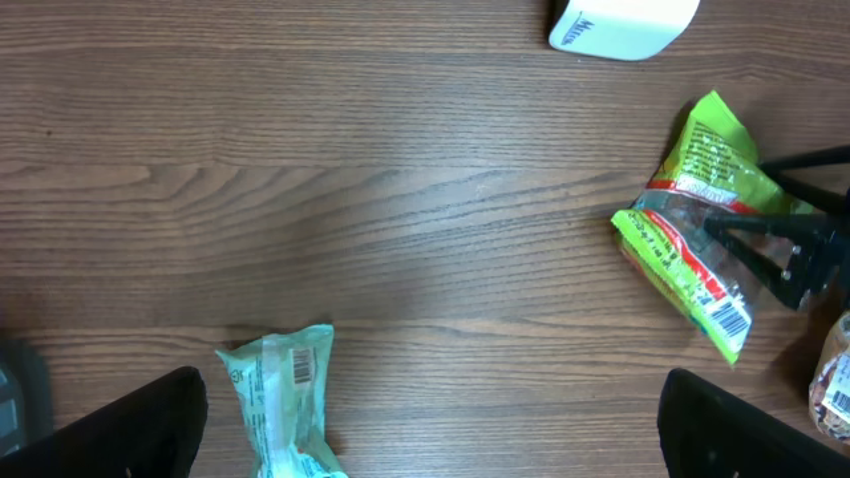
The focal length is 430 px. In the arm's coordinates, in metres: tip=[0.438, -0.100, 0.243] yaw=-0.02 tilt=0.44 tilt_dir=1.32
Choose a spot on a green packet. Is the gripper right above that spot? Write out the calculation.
Green packet: at (275, 365)
Going straight down, the gripper lands at: (391, 274)
Offset right in the image ≈ -0.084 m
Offset up in the image ≈ -0.063 m
Image right, in the arm's axes = (cos(yaw), sin(yaw)) = (cos(-0.02), sin(-0.02)) = (1.000, -0.020)
Image up, in the arm's axes = (-sin(yaw), cos(yaw)) = (0.020, 1.000)
Move = offset right * image right + offset up * image up = -0.084 * (1.000, -0.020) + (-0.063) * (0.020, 1.000) = (-0.085, -0.061) m
New position = tip + move = (0.438, -0.100) + (-0.085, -0.061) = (0.353, -0.161) m
Length of the move = sqrt((-0.085)^2 + (-0.061)^2) = 0.105 m
Lined up (within 0.02 m)? 0.105 >= 0.02, so no
